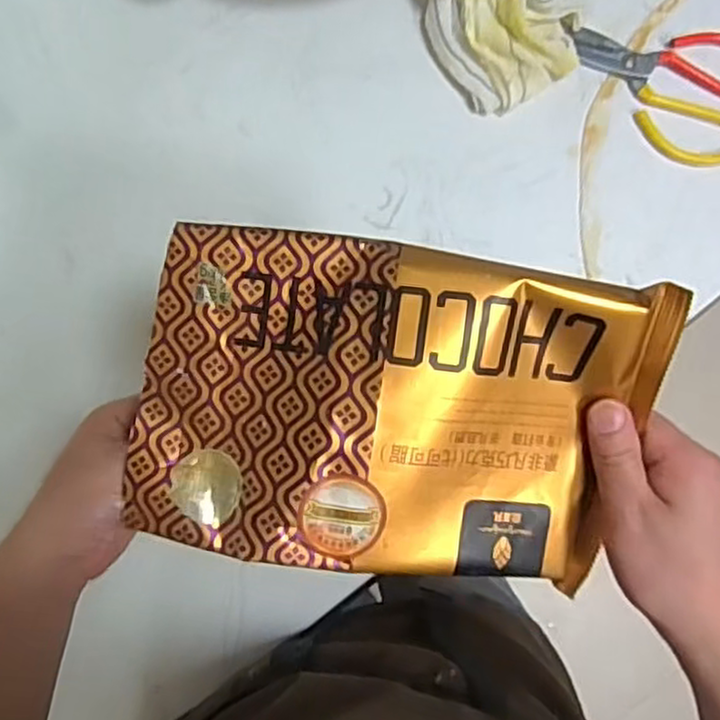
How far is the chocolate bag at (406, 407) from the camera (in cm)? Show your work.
Endpoints: (147, 352), (644, 429)
Actual span ≈ 27.4 cm
Span in pixels = √((644 − 147)² + (429 − 352)²) = 503 px
Focal length ≈ 700 px
Distance = focal length × actual span / span in pixels = 700 × 27.4 / 503 = 38.1 cm
